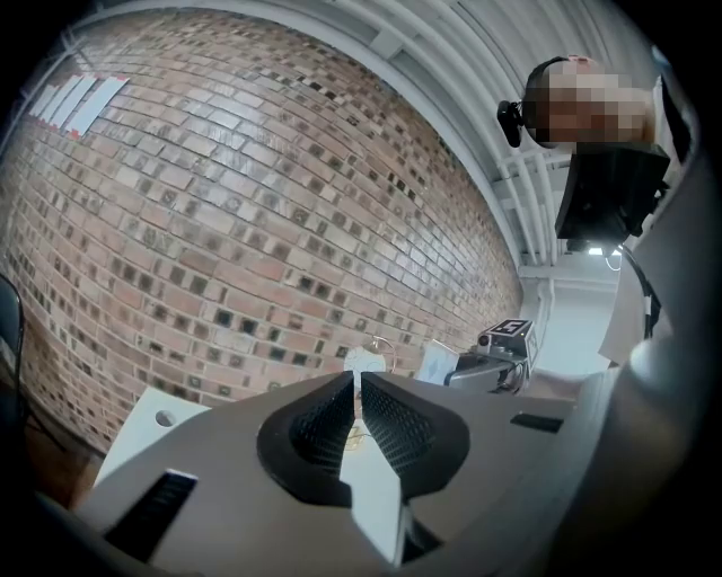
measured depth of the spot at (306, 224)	50.2cm
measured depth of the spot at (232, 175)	37.9cm
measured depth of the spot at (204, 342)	38.4cm
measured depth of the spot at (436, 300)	85.1cm
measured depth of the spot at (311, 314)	53.8cm
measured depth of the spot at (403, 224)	69.4cm
